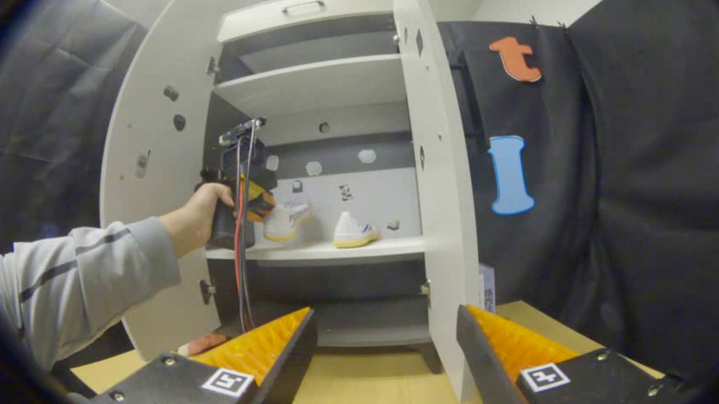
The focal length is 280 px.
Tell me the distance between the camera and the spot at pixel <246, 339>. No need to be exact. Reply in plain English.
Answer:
Looking through the camera, the spot at pixel <246, 339> is about 11 cm away.
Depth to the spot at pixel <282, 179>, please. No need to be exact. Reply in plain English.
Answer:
The z-distance from the camera to the spot at pixel <282, 179> is 81 cm.
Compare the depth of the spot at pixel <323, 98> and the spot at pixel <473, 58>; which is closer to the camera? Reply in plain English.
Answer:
Looking at the spot at pixel <323, 98> and the spot at pixel <473, 58>, what sits nearer the lens is the spot at pixel <323, 98>.
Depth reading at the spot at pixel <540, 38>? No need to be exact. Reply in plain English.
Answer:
The spot at pixel <540, 38> sits 80 cm from the camera.
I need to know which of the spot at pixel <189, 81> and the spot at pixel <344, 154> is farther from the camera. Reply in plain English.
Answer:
Comparing the spot at pixel <189, 81> with the spot at pixel <344, 154>, the object at greater depth is the spot at pixel <344, 154>.
